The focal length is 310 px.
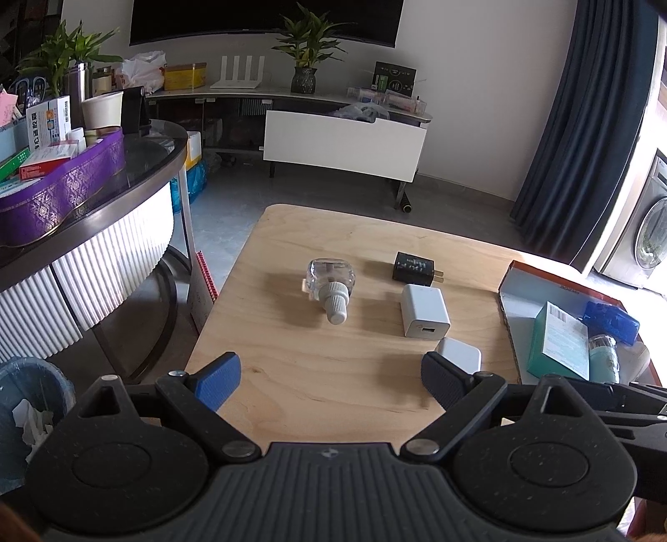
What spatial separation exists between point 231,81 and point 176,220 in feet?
2.439

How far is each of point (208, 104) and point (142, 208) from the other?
939 mm

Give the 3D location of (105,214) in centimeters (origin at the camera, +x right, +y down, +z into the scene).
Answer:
(-27.4, -8.7, 29.6)

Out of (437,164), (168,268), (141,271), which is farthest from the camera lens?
(437,164)

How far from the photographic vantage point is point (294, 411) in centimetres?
21.5

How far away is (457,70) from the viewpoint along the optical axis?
1.150m

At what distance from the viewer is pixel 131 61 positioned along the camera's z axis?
88.6 cm

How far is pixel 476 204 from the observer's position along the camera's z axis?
62.27 inches

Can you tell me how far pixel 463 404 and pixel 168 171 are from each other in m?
0.484

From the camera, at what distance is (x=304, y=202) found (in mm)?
1284

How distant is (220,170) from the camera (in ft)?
4.662

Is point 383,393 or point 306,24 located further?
point 306,24

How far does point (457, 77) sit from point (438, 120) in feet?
0.840

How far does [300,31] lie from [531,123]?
1224 millimetres

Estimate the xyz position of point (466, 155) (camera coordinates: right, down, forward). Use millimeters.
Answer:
(714, -697, 1449)

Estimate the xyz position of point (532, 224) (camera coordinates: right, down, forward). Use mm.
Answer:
(980, -306, 1281)

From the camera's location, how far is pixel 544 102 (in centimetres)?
113.4

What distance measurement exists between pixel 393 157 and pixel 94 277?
3.431ft

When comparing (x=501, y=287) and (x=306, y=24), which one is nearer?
(x=501, y=287)

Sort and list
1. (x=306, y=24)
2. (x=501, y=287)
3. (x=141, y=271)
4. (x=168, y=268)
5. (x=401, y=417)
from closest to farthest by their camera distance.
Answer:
(x=401, y=417)
(x=501, y=287)
(x=141, y=271)
(x=168, y=268)
(x=306, y=24)

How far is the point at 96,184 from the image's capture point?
0.968 feet

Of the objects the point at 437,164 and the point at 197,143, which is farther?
the point at 437,164

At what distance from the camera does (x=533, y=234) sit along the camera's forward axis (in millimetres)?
1270
